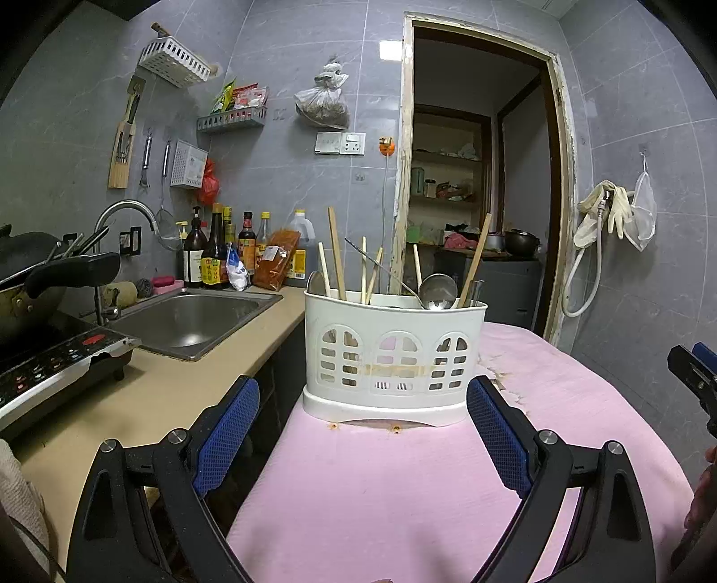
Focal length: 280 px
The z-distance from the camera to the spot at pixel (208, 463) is 6.2cm.
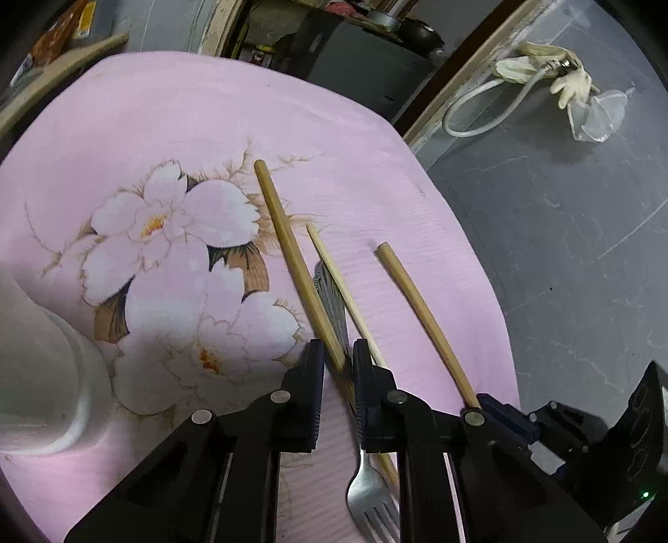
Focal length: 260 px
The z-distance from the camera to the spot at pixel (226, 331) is 10.3cm.
